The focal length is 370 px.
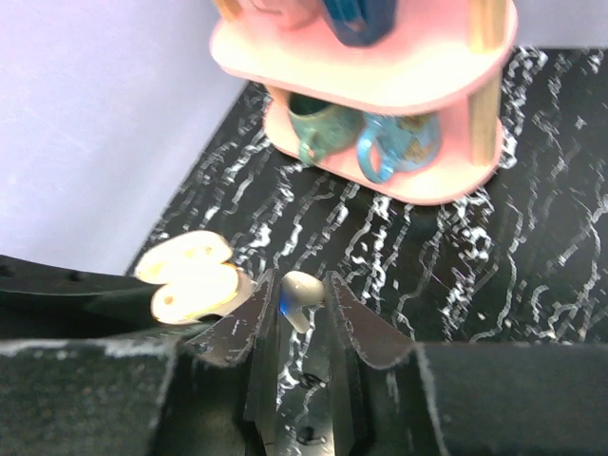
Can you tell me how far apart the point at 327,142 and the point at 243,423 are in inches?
18.99

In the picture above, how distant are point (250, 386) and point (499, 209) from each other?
0.464m

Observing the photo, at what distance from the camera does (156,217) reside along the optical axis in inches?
27.49

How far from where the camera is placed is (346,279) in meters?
0.494

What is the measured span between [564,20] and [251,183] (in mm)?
509

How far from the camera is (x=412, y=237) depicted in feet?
1.585

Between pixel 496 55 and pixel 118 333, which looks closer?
pixel 118 333

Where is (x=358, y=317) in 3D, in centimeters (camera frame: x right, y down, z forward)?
(1.3, 2.2, 9.5)

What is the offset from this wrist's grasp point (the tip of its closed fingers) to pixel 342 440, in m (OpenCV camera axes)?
(0.010, 0.028, -0.066)

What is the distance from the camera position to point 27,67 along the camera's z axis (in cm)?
50.7

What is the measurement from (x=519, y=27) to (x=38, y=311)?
0.658m

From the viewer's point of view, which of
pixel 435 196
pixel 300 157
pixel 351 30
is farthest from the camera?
pixel 300 157

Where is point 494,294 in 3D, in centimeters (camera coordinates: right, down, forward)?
(21.0, 7.0, 41.5)

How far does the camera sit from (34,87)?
20.47 inches

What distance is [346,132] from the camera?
51.4 centimetres

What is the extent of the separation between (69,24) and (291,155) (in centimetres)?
37.3

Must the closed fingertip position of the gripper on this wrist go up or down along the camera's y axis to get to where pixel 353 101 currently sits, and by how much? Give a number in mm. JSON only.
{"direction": "up", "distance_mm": 148}

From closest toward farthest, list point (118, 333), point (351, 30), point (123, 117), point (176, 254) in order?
point (176, 254), point (118, 333), point (351, 30), point (123, 117)

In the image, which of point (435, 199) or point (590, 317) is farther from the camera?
point (435, 199)

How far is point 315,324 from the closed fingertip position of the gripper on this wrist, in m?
0.347

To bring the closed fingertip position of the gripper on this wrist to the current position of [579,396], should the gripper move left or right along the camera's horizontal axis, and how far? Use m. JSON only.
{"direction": "right", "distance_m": 0.024}

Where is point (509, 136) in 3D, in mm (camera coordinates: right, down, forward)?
(270, -128, 494)

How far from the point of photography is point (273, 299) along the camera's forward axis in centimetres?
11.3

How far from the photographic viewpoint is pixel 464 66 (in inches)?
12.93

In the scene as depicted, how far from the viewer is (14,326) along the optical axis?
0.194 meters

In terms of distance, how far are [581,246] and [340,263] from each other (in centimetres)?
27.7

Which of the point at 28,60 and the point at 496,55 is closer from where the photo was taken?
the point at 496,55
